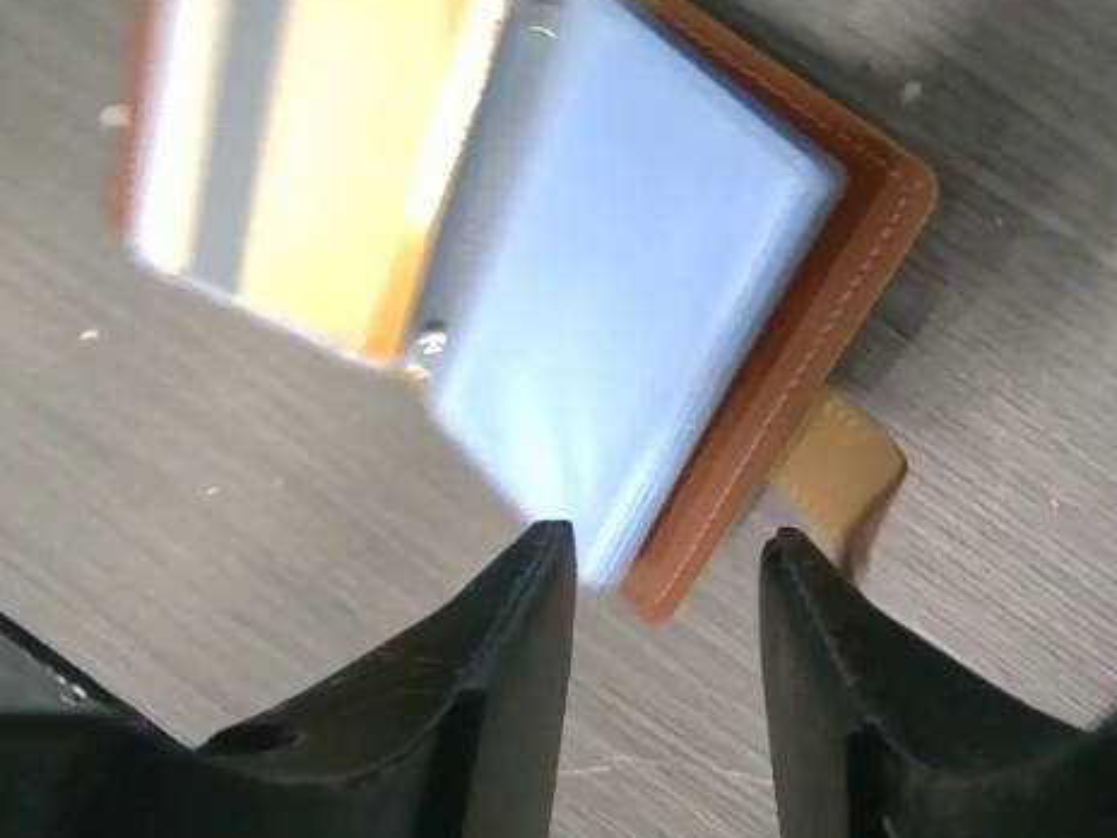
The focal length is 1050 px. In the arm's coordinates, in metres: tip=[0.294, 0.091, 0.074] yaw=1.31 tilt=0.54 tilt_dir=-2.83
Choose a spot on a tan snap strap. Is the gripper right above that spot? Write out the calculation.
Tan snap strap: pixel (838, 468)
Where the gripper would land: (726, 445)
Gap right in the picture ≈ 0.016 m
Gap up in the picture ≈ -0.011 m
Picture right, in the arm's axes = (cos(yaw), sin(yaw)) = (cos(1.31), sin(1.31)) = (0.258, 0.966)
Picture up, in the arm's axes = (-sin(yaw), cos(yaw)) = (-0.966, 0.258)
Move = gap right × picture right + gap up × picture up = 0.016 × (0.258, 0.966) + (-0.011) × (-0.966, 0.258) = (0.015, 0.013) m
New position = tip + move = (0.294, 0.091) + (0.015, 0.013) = (0.309, 0.104) m
Distance to move = √(0.015² + 0.013²) = 0.01985 m
Lined up (within 0.02 m)? 0.01985 < 0.02, so yes
